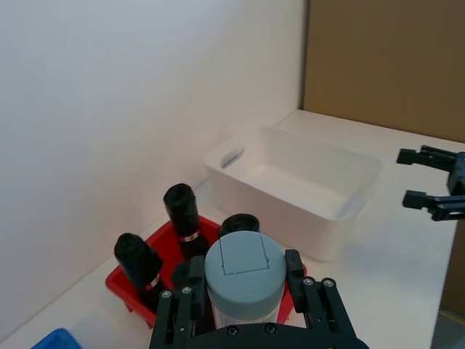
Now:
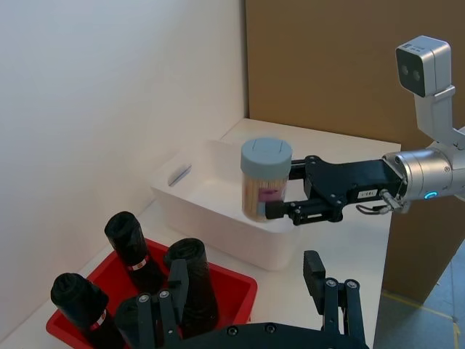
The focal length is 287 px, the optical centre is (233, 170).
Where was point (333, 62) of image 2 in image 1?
[403, 52]
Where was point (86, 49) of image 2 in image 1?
[158, 28]
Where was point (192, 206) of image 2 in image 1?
[245, 187]
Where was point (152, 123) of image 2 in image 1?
[211, 105]
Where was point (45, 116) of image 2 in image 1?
[117, 89]
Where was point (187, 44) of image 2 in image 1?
[249, 29]
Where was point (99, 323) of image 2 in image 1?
[152, 285]
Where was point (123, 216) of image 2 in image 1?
[180, 187]
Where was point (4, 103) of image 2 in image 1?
[86, 74]
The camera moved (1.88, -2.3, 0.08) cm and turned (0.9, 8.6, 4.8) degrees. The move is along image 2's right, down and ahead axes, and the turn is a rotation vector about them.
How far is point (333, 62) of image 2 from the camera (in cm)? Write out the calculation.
Same point in image 1: (403, 52)
Lens distortion: small
Without the rotation = (403, 52) rotated by (-0.9, -8.6, -4.8) degrees = (339, 54)
Disparity in y = 54 - 62 = -8 px, too small to triangulate
Depth by eye ≈ 78.5 cm
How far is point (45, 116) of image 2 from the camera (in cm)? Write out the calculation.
Same point in image 1: (117, 89)
Lens distortion: small
Without the rotation = (117, 89) rotated by (-0.9, -8.6, -4.8) degrees = (57, 100)
Disparity in y = 100 - 116 = -16 px
Pixels from centre = 100 - 170 = -70 px
Depth = (focal length × move down - pixels from centre × move ahead) / disparity = (287 × (-2.3) - (-70) × 0.08) / (-16) = (-660.1 - (-5.6)) / (-16) = -654.5 / (-16) = 40.9 cm
